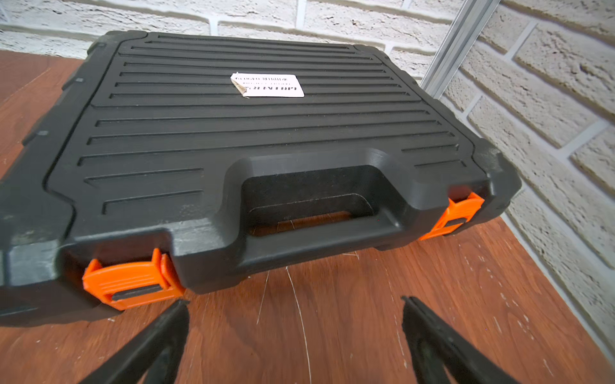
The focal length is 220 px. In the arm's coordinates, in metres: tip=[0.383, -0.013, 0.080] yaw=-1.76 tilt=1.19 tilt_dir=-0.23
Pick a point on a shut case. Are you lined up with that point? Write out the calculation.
Shut case: at (232, 133)
Going straight down, the gripper lands at: (287, 338)
Offset right in the picture ≈ -0.047 m
Offset up in the picture ≈ 0.098 m
Picture right, in the arm's axes = (cos(yaw), sin(yaw)) = (cos(-1.76), sin(-1.76)) = (-0.188, -0.982)
Picture up, in the arm's axes = (-sin(yaw), cos(yaw)) = (0.982, -0.188)
Move = offset right × picture right + offset up × picture up = -0.047 × (-0.188, -0.982) + 0.098 × (0.982, -0.188) = (0.105, 0.028) m
Goal = tip + move = (0.383, -0.013) + (0.105, 0.028) = (0.488, 0.015) m
Length of the move = √(0.105² + 0.028²) = 0.109 m
Lined up (within 0.02 m)? 0.109 ≥ 0.02, so no
